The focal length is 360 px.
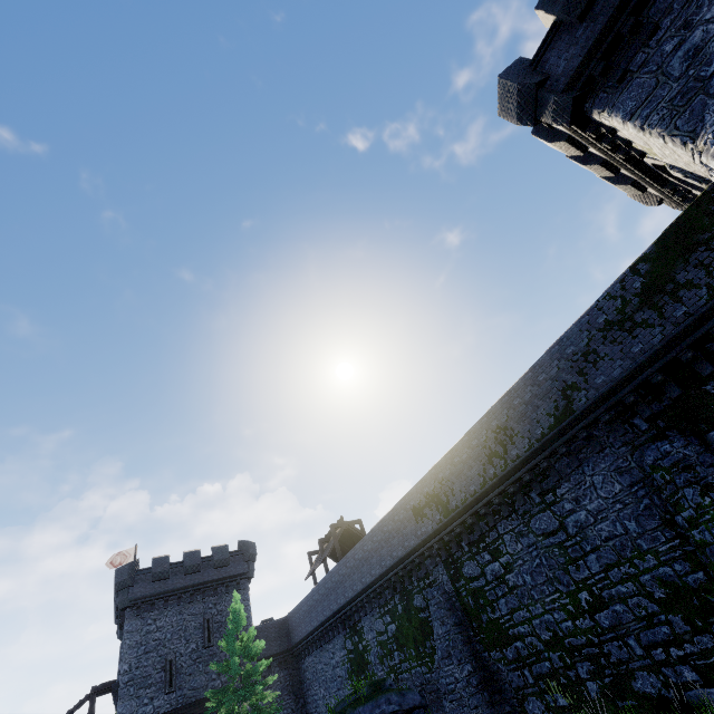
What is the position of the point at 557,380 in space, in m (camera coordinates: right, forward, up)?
(7.64, 13.62, -0.91)

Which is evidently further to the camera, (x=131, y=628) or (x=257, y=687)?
(x=131, y=628)

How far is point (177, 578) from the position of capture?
31.8 metres

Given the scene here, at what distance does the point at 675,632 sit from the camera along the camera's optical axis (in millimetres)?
10555

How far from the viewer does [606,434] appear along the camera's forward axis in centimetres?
1250

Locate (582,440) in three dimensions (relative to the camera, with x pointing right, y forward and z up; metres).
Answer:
(8.13, 12.84, -2.99)

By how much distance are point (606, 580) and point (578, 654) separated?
3.11 m

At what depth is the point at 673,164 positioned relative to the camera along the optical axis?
1139cm

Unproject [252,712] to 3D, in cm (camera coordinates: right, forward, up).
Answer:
(-660, 2258, -2247)

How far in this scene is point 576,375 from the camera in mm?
13031

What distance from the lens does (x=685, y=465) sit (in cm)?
995

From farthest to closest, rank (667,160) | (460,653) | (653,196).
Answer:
(653,196) → (460,653) → (667,160)

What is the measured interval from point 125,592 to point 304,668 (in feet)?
55.4

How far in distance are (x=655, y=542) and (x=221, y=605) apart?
34.2 m

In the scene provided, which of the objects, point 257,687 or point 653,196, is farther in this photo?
point 257,687

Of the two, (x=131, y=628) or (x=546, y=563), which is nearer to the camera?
(x=546, y=563)

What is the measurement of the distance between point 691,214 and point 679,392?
17.2 ft

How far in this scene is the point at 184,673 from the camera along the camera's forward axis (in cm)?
2803

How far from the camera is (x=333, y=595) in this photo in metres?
27.4

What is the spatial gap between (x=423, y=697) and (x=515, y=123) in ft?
86.3

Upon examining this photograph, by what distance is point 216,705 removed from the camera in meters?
22.1

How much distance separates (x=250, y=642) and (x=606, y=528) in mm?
24221

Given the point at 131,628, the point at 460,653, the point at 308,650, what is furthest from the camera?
the point at 308,650
